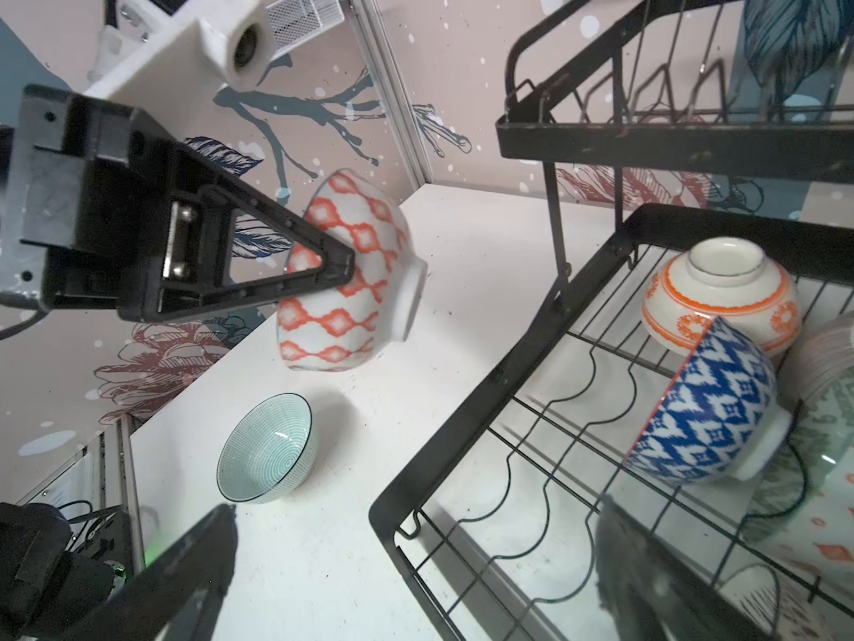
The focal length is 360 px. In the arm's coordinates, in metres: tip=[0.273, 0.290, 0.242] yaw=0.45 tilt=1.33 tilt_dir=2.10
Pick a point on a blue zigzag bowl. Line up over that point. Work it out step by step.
Blue zigzag bowl: pixel (716, 428)
Where the gripper would land: below the picture
Offset right in the picture ≈ 0.135 m
Offset up in the picture ≈ 0.073 m
Picture right, in the arm's axes = (cos(yaw), sin(yaw)) = (cos(0.45), sin(0.45)) = (0.900, 0.435)
Picture up, in the arm's axes = (-sin(yaw), cos(yaw)) = (-0.435, 0.900)
Move = offset right × picture right + offset up × picture up = 0.135 × (0.900, 0.435) + 0.073 × (-0.435, 0.900) = (0.090, 0.124) m
New position = tip + move = (0.273, 0.290) + (0.090, 0.124) = (0.363, 0.414) m
Length of the move = √(0.090² + 0.124²) = 0.153 m
Lined up before moving (within 0.02 m)? 0.153 ≥ 0.02, so no
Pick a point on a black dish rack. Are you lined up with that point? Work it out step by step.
Black dish rack: pixel (677, 145)
Where the gripper would land: below the picture
Offset right in the picture ≈ 0.118 m
Offset up in the picture ≈ 0.111 m
Picture right, in the arm's axes = (cos(yaw), sin(yaw)) = (cos(0.45), sin(0.45)) = (0.900, 0.435)
Picture up, in the arm's axes = (-sin(yaw), cos(yaw)) = (-0.435, 0.900)
Move = offset right × picture right + offset up × picture up = 0.118 × (0.900, 0.435) + 0.111 × (-0.435, 0.900) = (0.058, 0.151) m
New position = tip + move = (0.273, 0.290) + (0.058, 0.151) = (0.331, 0.441) m
Length of the move = √(0.058² + 0.151²) = 0.162 m
Lined up (within 0.02 m)? 0.162 ≥ 0.02, so no
